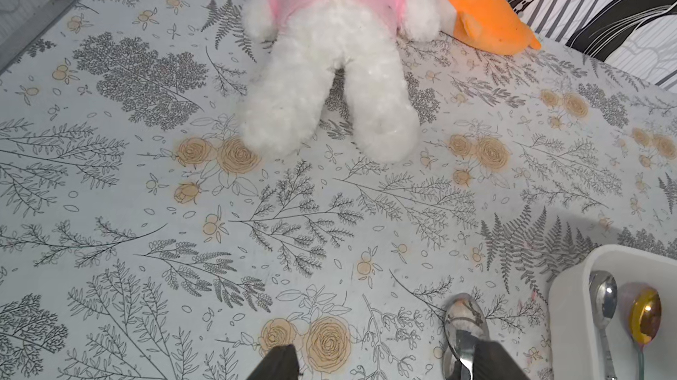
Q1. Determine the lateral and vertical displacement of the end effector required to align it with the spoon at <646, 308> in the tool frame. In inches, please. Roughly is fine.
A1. 10 inches right, 7 inches down

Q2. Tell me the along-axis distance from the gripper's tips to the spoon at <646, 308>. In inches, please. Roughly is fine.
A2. 7 inches

